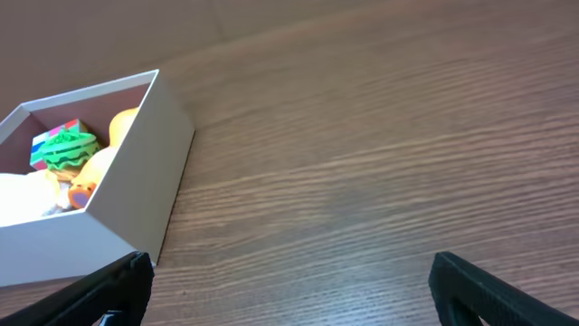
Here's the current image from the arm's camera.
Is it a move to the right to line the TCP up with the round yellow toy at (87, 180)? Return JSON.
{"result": false}

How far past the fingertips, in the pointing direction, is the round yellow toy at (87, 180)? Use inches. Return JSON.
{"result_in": 6.2}

